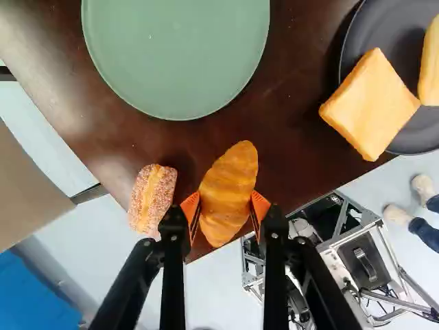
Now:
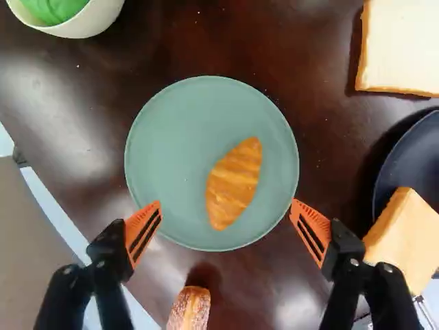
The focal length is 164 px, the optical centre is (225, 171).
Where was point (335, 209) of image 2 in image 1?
[304, 77]
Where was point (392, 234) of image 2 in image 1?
[355, 89]
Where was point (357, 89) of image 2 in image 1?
out of view
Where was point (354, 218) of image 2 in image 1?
[322, 88]
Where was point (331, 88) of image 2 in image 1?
out of view
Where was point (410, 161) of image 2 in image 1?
[379, 23]
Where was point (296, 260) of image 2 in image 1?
[263, 136]
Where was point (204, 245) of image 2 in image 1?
[169, 113]
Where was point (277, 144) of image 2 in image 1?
out of view
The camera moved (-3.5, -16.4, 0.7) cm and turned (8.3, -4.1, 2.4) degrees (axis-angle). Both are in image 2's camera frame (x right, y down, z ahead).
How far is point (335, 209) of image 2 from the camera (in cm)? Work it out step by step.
Same point in image 1: (304, 77)
Lens distortion: small
Corrected for the turn = (304, 77) rotated by (-8.3, 4.1, -2.4) degrees = (309, 100)
Disparity in y = 100 - 209 = -109 px
Pixels from centre = 100 - 171 = -71 px
Depth = (focal length × move down - pixels from centre × move ahead) / disparity = (164 × (-16.4) - (-71) × 0.7) / (-109) = (-2689.6 - (-49.7)) / (-109) = -2639.9 / (-109) = 24.2 cm
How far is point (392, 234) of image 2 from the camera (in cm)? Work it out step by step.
Same point in image 1: (355, 89)
Lens distortion: too large to triangulate
Depth by eye ≈ 20.6 cm
